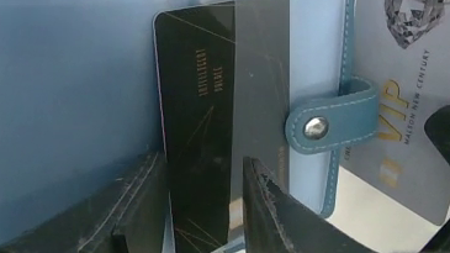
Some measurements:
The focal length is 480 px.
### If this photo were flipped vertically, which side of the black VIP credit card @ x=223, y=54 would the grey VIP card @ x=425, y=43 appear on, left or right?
right

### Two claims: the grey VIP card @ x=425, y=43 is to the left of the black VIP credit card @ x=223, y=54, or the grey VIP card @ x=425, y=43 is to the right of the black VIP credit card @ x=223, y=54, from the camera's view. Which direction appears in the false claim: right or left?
left

